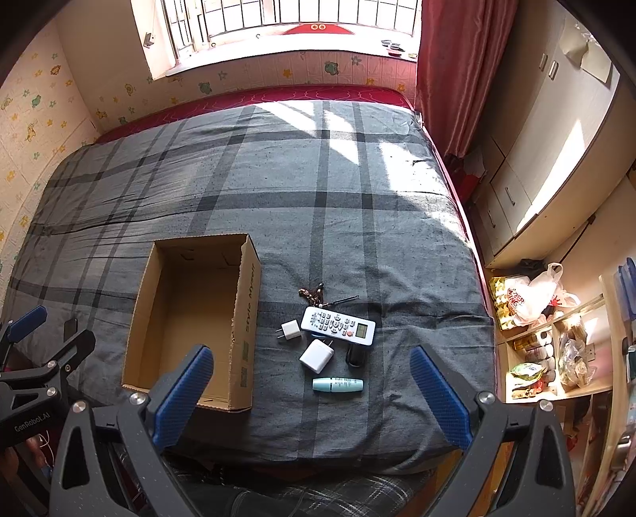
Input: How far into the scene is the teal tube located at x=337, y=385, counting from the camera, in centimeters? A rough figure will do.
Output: 39
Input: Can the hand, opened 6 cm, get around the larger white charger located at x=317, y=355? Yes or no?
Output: yes
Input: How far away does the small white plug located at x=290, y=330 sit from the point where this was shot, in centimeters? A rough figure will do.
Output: 43
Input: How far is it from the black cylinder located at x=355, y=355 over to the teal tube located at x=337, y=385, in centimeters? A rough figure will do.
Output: 6
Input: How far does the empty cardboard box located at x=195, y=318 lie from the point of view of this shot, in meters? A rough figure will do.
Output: 0.47
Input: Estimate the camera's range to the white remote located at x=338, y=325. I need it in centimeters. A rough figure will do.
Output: 44
